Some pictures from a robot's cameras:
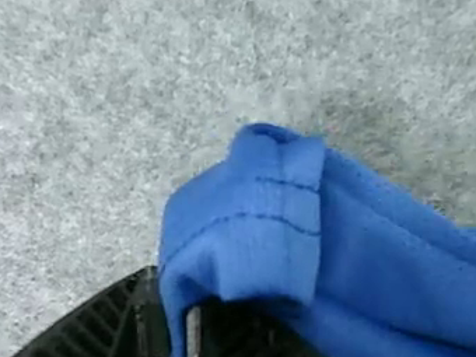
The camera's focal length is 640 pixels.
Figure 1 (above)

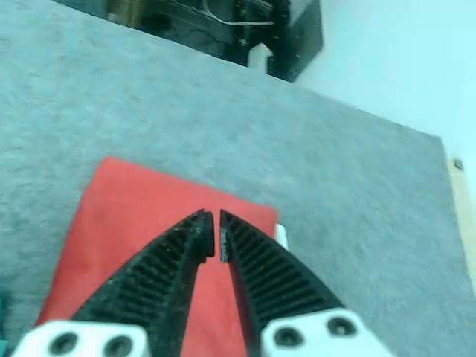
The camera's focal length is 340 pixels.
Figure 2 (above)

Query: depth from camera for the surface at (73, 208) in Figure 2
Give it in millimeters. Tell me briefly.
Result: Roughly 292 mm from the viewpoint.
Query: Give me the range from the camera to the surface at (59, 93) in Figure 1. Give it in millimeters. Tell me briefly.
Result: Estimated at 136 mm.
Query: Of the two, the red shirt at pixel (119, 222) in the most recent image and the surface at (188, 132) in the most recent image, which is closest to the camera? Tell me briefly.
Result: Closer: the red shirt at pixel (119, 222) in the most recent image
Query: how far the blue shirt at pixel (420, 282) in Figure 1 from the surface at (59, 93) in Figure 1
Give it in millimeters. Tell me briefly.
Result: Roughly 85 mm.
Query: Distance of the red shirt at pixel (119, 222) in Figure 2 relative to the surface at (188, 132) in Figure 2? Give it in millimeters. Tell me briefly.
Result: I'd say 129 mm.
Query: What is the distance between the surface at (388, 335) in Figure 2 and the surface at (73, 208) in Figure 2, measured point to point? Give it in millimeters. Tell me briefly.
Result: 334 mm
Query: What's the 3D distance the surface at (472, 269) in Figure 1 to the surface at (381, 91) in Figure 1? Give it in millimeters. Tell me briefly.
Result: About 39 mm, straight-line.
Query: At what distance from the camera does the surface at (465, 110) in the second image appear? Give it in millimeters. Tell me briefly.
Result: Approximately 557 mm.
